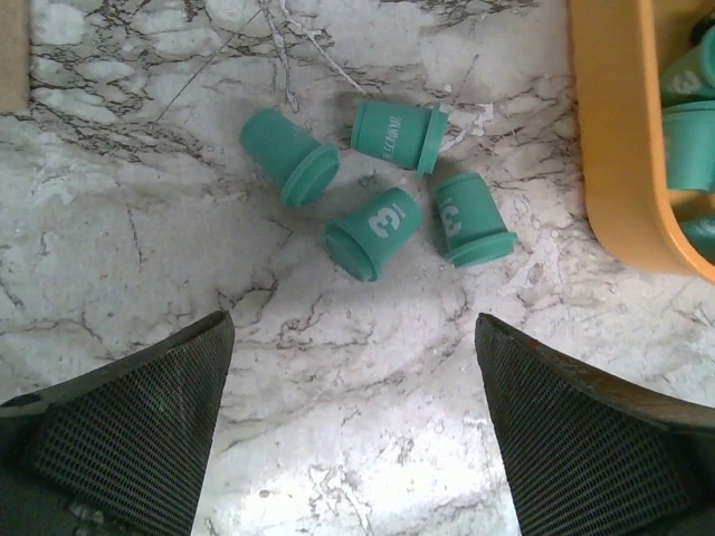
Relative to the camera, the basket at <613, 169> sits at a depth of 8.2 inches.
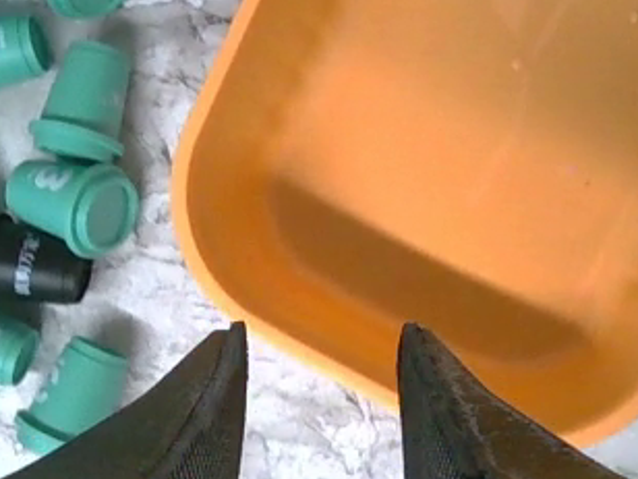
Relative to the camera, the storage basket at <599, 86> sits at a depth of 11.5 inches.
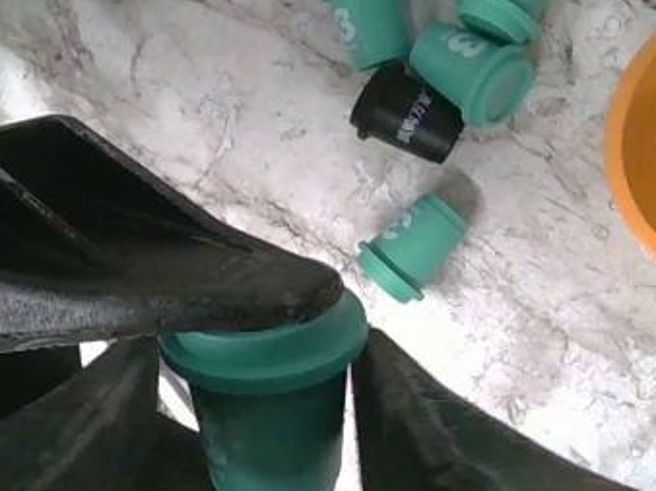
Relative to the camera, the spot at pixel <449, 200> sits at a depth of 13.6 inches.
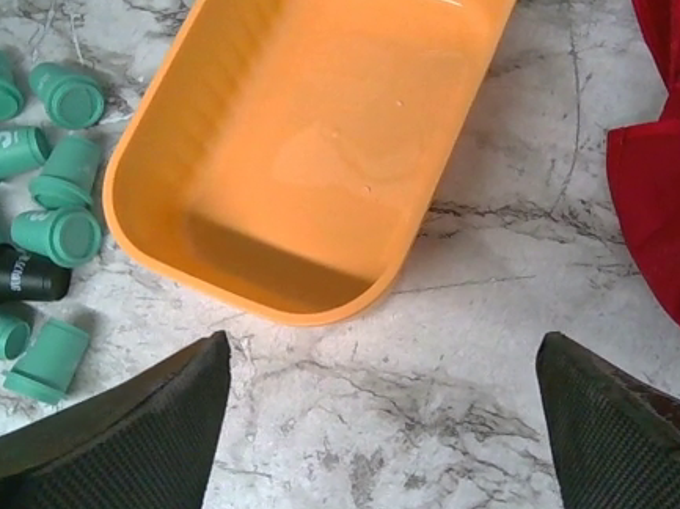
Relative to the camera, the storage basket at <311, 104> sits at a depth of 15.3 inches.
